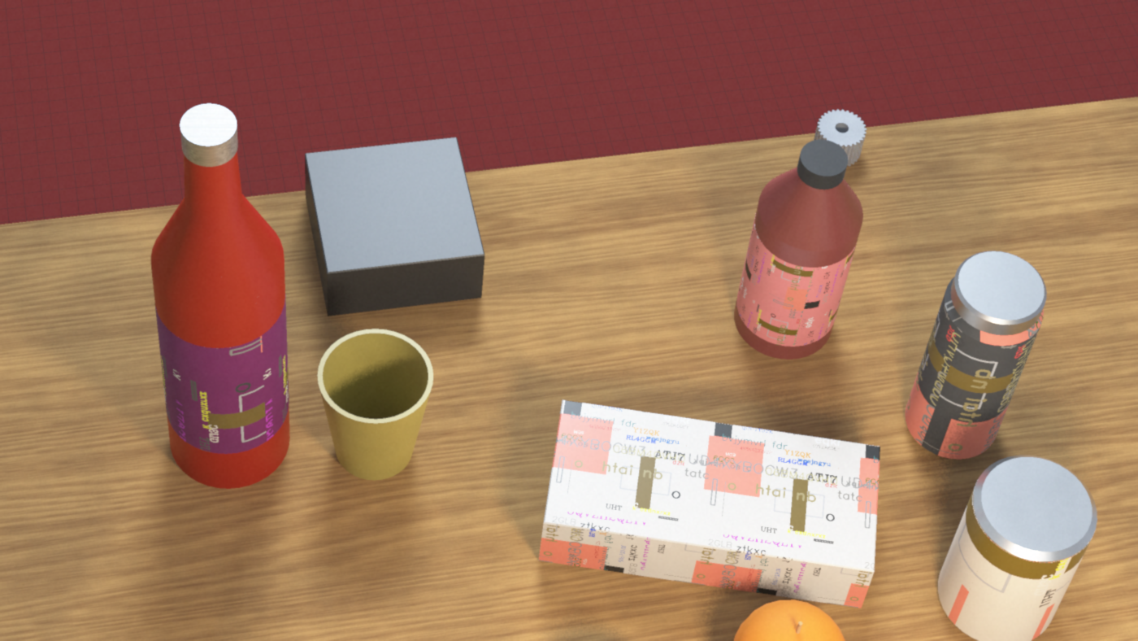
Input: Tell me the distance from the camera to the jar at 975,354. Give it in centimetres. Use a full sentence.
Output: The distance between the camera and the jar at 975,354 comes out to 142 centimetres.
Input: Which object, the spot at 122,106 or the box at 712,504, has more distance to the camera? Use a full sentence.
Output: Comparing the spot at 122,106 with the box at 712,504, the object at greater depth is the spot at 122,106.
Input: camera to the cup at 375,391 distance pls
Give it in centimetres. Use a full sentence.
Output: The cup at 375,391 appears at a camera distance of 148 centimetres.
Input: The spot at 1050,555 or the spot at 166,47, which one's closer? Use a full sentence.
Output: Weighing the spot at 166,47 against the spot at 1050,555 for camera distance, the nearer is the spot at 1050,555.
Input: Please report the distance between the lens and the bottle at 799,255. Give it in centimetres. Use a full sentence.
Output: The range from the camera to the bottle at 799,255 is 147 centimetres.
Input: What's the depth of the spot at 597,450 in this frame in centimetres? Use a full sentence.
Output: The camera sees the spot at 597,450 at a depth of 144 centimetres.
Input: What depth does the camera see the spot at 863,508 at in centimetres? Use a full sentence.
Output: The spot at 863,508 sits 143 centimetres from the camera.
